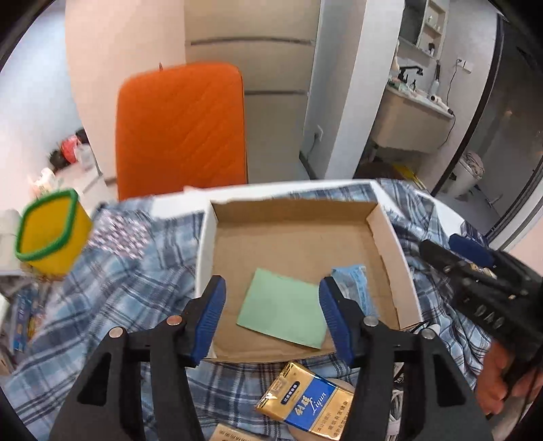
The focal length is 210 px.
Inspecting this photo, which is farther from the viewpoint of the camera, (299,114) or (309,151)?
(309,151)

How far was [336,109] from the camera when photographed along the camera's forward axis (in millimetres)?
1005

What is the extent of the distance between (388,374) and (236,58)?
0.895 metres

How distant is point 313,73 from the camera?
112.1 centimetres

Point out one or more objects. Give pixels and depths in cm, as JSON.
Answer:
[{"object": "flat green pouch", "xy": [285, 304], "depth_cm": 21.6}, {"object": "shallow cardboard box", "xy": [387, 234], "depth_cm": 25.4}, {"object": "light blue packet", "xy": [353, 282], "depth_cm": 21.0}, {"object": "blue plaid shirt", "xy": [112, 282], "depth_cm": 18.5}, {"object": "orange chair", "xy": [180, 129], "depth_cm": 41.8}]

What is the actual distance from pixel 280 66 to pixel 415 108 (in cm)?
92.2

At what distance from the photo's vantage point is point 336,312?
0.086m

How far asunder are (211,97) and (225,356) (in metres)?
0.462

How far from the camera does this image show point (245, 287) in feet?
0.755

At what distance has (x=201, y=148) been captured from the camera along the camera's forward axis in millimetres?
446

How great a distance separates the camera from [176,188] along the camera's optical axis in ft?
1.721

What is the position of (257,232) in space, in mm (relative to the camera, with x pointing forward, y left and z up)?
(274, 17, -8)

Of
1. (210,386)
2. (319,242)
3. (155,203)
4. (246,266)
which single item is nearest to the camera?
(210,386)

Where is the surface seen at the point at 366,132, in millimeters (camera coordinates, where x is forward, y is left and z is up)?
(1075, -580, 569)

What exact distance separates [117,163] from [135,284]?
1.439ft

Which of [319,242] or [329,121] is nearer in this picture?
[319,242]

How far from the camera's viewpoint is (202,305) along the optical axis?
8.7cm

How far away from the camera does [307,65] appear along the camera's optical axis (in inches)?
26.35
